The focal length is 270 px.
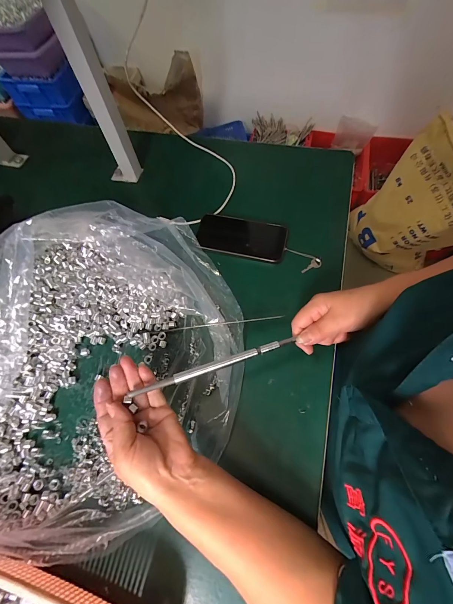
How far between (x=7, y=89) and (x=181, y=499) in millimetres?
1639

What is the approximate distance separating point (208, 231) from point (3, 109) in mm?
1414

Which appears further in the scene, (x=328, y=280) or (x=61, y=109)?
(x=61, y=109)

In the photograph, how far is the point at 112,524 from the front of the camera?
0.331 m

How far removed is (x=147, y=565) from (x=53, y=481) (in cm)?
15.7

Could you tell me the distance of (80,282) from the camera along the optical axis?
0.446 metres

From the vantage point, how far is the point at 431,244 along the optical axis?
3.290 ft

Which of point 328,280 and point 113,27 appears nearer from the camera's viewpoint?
point 328,280

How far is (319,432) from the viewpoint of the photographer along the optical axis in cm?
35.8

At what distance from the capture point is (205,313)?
1.393 ft

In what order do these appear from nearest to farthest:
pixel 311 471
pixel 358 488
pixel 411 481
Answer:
pixel 411 481 < pixel 358 488 < pixel 311 471

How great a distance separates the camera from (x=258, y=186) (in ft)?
1.976

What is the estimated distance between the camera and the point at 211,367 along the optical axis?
1.082ft

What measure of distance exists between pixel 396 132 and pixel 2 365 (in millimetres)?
2032

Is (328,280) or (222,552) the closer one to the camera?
(222,552)

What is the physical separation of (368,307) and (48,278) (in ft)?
1.563

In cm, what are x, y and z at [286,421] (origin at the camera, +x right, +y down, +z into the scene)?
(8.1, 16.2, 37.0)

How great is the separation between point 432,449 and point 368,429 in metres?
0.054

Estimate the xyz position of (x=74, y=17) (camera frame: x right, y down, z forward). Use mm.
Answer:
(-191, -355, 349)

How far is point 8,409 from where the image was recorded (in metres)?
0.387

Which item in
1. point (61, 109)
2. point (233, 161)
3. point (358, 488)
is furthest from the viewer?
point (61, 109)

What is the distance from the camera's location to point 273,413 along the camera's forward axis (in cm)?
37.5

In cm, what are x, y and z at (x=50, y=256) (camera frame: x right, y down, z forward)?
(-30.5, -7.9, 47.8)
